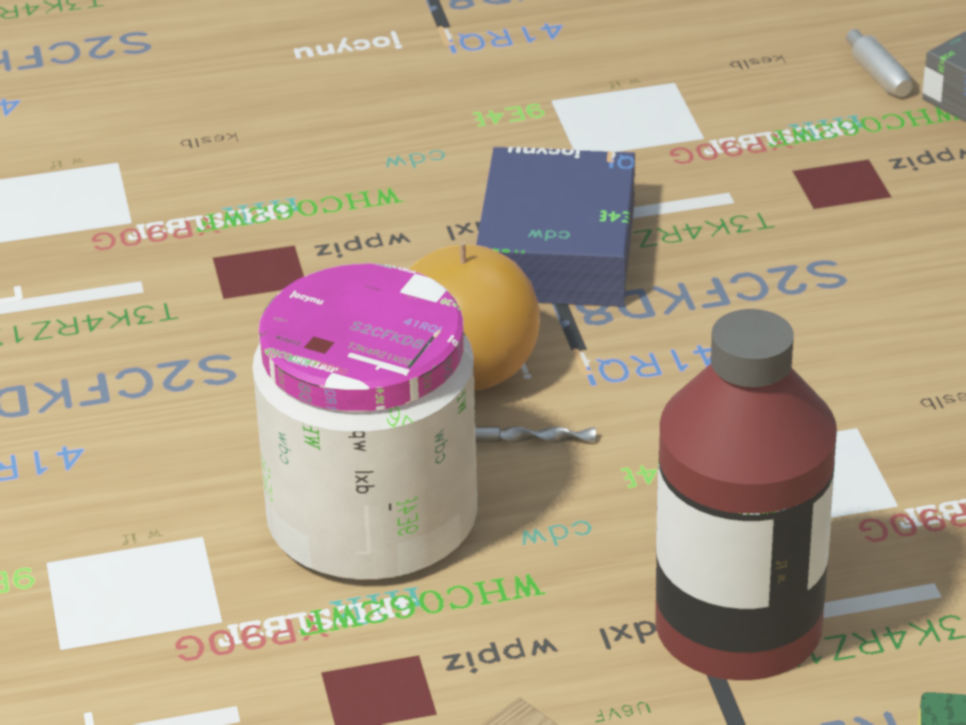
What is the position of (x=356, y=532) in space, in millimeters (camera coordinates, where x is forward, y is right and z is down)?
(1112, -50, 68)

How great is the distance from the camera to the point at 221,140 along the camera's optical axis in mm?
1390

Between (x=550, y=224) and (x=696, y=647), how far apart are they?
0.266 metres

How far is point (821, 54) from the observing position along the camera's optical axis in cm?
144.1

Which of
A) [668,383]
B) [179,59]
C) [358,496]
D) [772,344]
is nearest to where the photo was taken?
[772,344]

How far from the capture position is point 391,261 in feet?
4.288

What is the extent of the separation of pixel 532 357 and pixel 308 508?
0.572ft

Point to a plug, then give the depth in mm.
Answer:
[879, 63], 1409 mm

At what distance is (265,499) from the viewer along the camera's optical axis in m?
1.147

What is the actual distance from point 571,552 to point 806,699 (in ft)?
0.403

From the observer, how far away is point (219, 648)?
1106 mm

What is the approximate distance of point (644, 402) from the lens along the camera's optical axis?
1.221 m

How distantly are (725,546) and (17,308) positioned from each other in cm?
39.9

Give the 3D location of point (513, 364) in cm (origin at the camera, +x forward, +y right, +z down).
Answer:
(120.9, 1.3, 0.1)

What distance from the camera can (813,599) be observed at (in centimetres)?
107.7

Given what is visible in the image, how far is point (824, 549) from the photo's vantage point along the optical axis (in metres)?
1.068

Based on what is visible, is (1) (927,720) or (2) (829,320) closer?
(1) (927,720)

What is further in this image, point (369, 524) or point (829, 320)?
point (829, 320)
